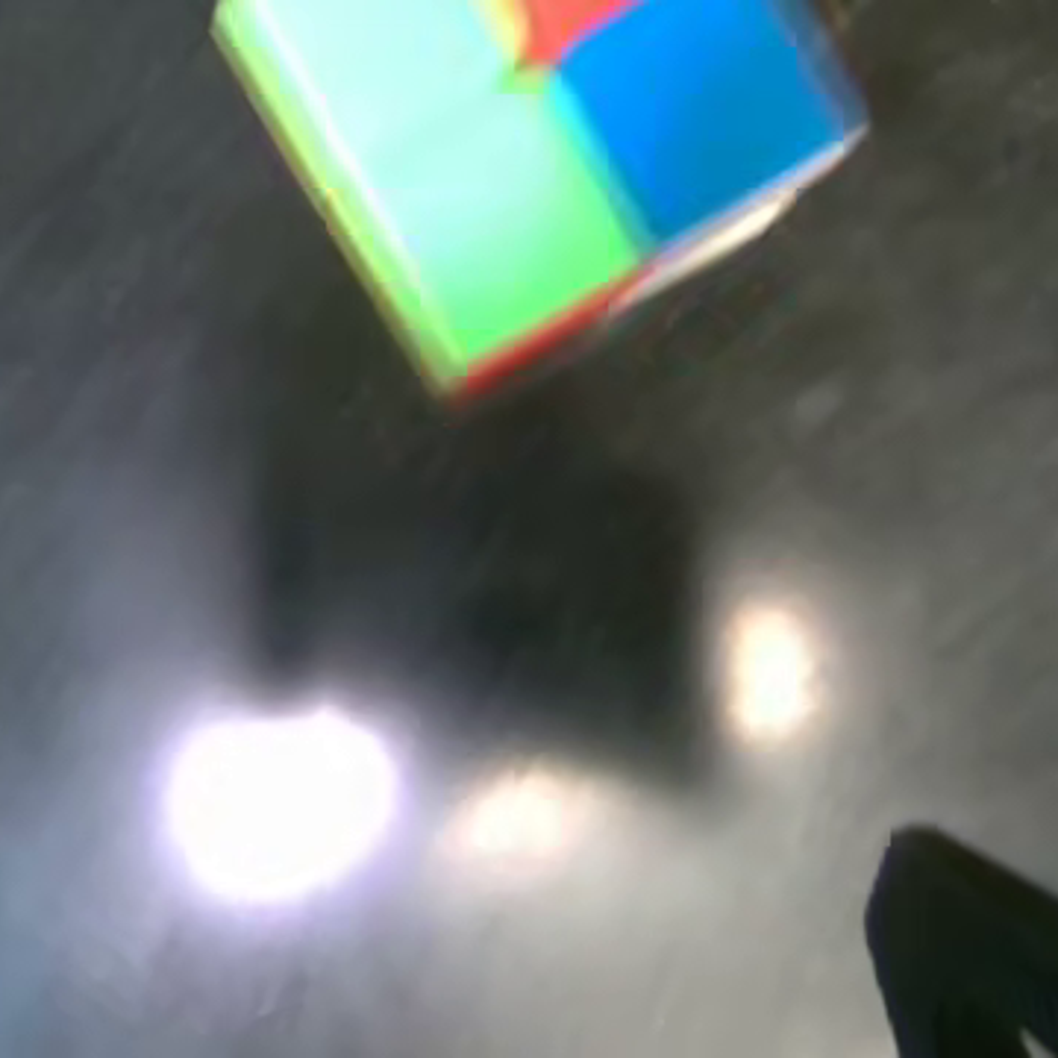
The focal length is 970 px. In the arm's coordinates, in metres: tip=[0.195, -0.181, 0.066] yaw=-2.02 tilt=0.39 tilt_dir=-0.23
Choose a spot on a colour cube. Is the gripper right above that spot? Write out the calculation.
Colour cube: pixel (548, 148)
Spot straight below the gripper: (454, 677)
Error right in the picture ~ 0.011 m
Error up in the picture ~ 0.072 m
Picture right, in the arm's axes = (cos(yaw), sin(yaw)) = (cos(-2.02), sin(-2.02)) = (-0.434, -0.901)
Picture up, in the arm's axes = (-sin(yaw), cos(yaw)) = (0.901, -0.434)
Move = error right * picture right + error up * picture up = 0.011 * (-0.434, -0.901) + 0.072 * (0.901, -0.434) = (0.060, -0.041) m
New position = tip + move = (0.195, -0.181) + (0.060, -0.041) = (0.255, -0.222) m
Distance to move = sqrt(0.060**2 + (-0.041)**2) = 0.073 m
Lined up (within 0.02 m)? 0.073 >= 0.02, so no
